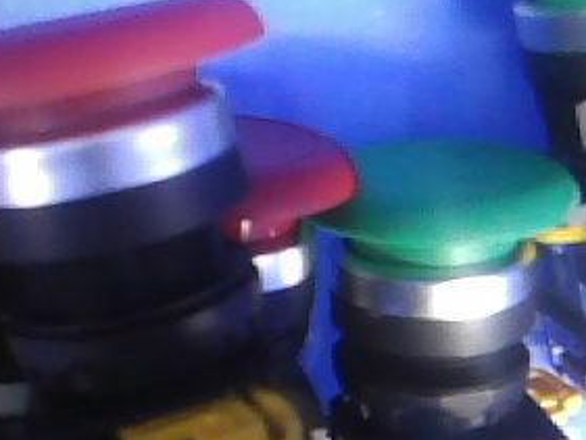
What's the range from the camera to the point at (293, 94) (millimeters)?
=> About 149 millimeters
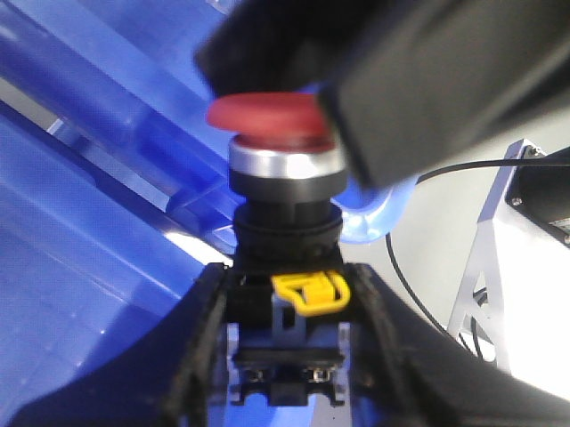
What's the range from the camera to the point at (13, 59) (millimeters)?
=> About 170 millimeters
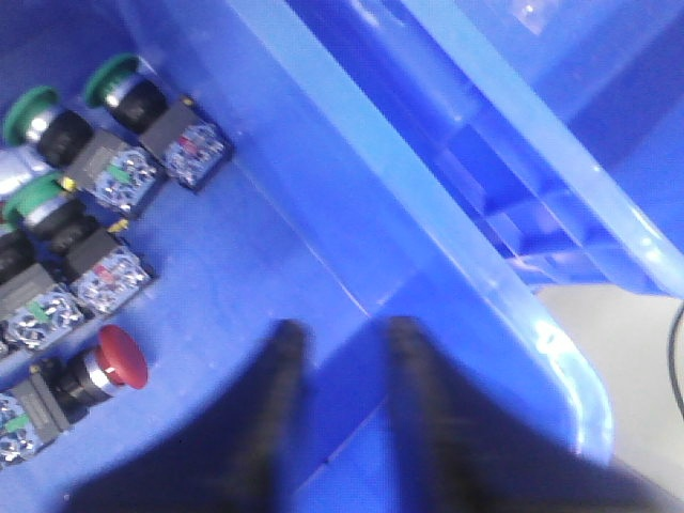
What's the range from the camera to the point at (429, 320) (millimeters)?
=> About 239 millimeters
